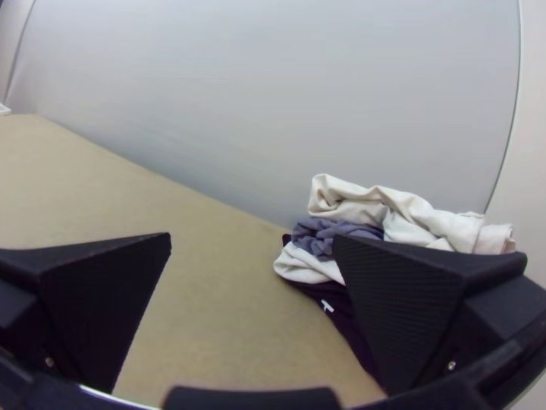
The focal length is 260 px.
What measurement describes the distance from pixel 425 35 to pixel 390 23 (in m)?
0.103

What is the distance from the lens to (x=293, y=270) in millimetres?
359

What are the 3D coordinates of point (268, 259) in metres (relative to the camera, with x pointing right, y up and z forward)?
(-0.007, -0.089, 0.422)

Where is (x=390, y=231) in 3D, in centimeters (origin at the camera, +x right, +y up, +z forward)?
(13.4, -3.2, 27.4)

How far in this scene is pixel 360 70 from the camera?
0.522 metres

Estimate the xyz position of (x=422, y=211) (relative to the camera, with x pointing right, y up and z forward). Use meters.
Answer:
(0.161, -0.011, 0.249)

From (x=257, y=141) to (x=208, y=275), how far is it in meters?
0.358

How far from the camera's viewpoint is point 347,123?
55.9cm

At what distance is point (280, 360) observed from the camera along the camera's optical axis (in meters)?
0.232

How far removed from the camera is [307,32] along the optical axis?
503 millimetres

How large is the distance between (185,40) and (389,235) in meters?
0.614

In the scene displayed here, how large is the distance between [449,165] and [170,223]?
0.663m

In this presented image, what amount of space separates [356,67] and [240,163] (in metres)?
0.357

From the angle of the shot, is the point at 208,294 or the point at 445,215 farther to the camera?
the point at 208,294

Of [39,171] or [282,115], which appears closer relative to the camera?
[39,171]

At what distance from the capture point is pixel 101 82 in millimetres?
566

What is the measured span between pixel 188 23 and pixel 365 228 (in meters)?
0.613

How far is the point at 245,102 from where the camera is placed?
1.846 feet

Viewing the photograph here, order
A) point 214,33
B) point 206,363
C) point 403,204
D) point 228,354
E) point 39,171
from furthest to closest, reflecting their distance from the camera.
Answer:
1. point 214,33
2. point 39,171
3. point 403,204
4. point 228,354
5. point 206,363

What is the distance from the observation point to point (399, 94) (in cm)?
52.9

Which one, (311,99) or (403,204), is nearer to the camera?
(403,204)

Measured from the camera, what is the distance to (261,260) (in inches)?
16.16

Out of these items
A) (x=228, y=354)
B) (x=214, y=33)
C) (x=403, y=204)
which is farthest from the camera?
(x=214, y=33)
